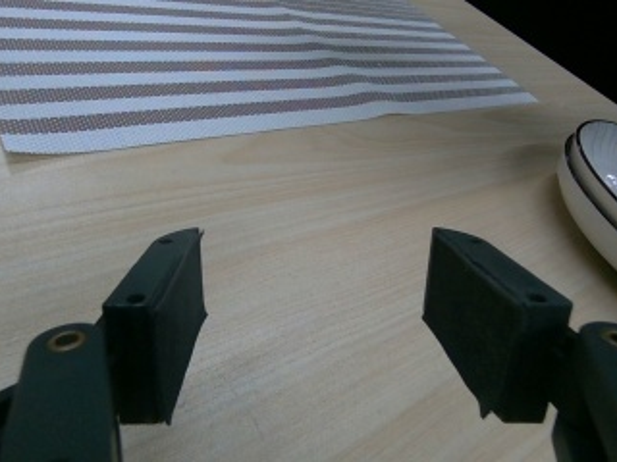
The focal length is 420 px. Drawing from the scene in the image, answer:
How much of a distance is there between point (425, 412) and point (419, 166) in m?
0.156

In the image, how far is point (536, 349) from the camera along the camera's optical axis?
7.3 cm

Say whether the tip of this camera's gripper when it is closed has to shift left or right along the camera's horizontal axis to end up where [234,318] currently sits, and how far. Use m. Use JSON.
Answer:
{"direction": "left", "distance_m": 0.030}

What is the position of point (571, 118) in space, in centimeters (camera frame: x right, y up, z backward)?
(25.5, 10.9, -41.9)

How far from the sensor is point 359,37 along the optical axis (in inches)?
14.51

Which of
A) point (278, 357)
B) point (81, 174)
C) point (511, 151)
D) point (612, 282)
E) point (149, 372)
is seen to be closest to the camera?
point (149, 372)

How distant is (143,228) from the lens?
162 mm

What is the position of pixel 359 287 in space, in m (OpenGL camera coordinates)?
(0.022, -0.025, -0.182)

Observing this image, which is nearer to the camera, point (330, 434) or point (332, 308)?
point (330, 434)

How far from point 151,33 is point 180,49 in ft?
0.069

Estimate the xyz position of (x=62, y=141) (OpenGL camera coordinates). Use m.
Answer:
(-0.107, 0.039, -0.176)

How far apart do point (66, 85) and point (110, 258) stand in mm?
108

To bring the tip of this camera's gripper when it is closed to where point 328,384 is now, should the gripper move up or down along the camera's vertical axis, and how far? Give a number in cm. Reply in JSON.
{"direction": "down", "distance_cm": 4.6}

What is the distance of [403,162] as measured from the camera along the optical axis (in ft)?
0.854

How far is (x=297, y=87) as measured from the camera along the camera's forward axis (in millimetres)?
276

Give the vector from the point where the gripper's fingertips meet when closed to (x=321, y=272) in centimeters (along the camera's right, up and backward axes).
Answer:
(0.2, -1.0, -6.7)

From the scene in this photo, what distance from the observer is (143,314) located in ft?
0.221

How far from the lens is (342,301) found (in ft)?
0.571

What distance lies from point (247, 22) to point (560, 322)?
1.024 ft

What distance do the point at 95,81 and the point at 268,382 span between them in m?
0.174

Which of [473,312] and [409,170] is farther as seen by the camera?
[409,170]

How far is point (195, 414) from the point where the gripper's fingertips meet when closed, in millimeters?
62

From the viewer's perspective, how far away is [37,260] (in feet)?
0.453

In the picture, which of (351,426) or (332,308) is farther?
(332,308)

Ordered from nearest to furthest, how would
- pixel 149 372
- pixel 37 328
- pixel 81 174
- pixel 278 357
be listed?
pixel 149 372 → pixel 37 328 → pixel 278 357 → pixel 81 174

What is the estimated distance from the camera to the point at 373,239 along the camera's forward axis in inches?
8.09

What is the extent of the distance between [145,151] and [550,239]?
0.779 feet
